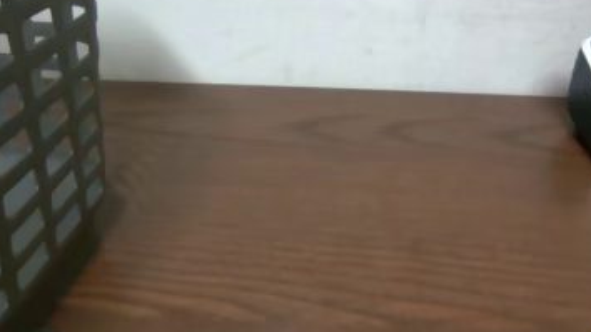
(1) Determine whether pixel (82,329) or pixel (122,115) is closer to the camera. Answer in a sentence.
Solution: Of the two, pixel (82,329) and pixel (122,115), the one nearest the camera is pixel (82,329).
(2) Judging from the image, how far is pixel (64,127) from pixel (82,329)? Answer in a sentence.
Solution: In the real scene, pixel (64,127) and pixel (82,329) are separated by 12.1 cm, point to point.
(3) what depth is pixel (366,199) at
Answer in a sentence.
Solution: Measured from the camera, pixel (366,199) is 43.1 cm away.
(4) Guess how far pixel (583,19) is from the lens. Answer in a sentence.
Solution: Pixel (583,19) appears at a camera distance of 54.5 cm.
(5) Give me the depth of pixel (64,127). Answer in a sentence.
Solution: From where the picture was taken, pixel (64,127) is about 29.2 cm away.
(6) Looking at this photo, is pixel (244,34) or pixel (84,142) farther from where the picture was taken? Answer in a sentence.
Solution: Comparing pixel (84,142) and pixel (244,34), the more distant object is pixel (244,34).
(7) I want to know how far pixel (583,19) is from pixel (366,199). Answer in a sentence.
Solution: Between pixel (583,19) and pixel (366,199), the distance is 32.1 cm.
